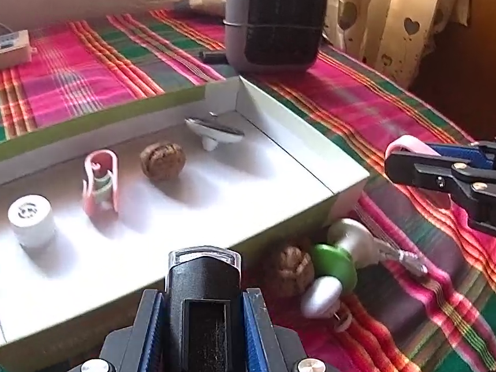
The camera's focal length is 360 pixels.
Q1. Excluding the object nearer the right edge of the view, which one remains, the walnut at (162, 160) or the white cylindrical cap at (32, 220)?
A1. The white cylindrical cap.

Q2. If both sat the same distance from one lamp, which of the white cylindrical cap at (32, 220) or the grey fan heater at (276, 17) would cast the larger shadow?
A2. The grey fan heater.

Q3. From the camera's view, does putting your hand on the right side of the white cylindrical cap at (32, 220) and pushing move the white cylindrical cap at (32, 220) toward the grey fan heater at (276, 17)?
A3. No.

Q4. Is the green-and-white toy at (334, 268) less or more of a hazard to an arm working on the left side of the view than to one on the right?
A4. Less.

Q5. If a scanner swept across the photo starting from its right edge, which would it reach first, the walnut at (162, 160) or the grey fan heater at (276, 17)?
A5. The grey fan heater.

